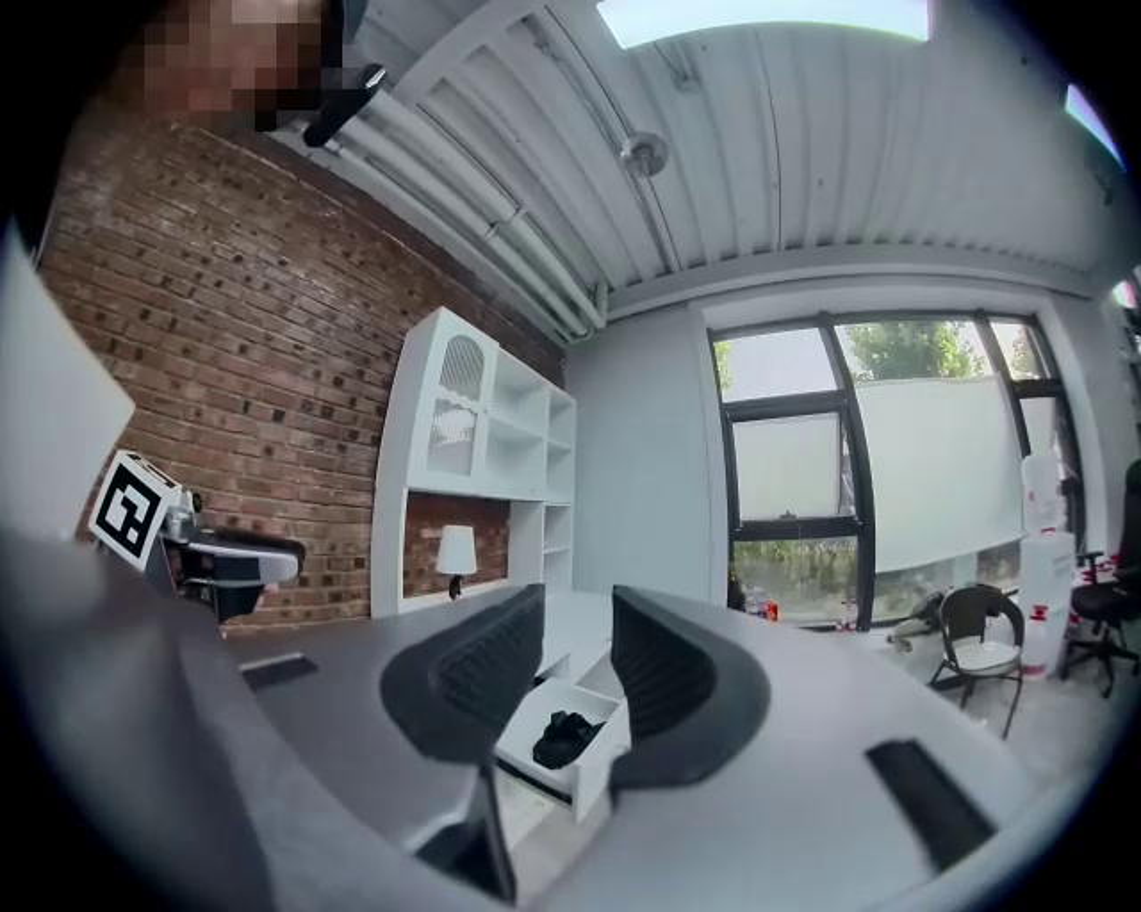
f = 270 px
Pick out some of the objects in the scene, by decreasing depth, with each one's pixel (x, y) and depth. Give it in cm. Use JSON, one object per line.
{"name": "white shelf cabinet", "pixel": [466, 415], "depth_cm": 96.0}
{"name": "white table lamp", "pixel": [457, 556], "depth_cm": 93.2}

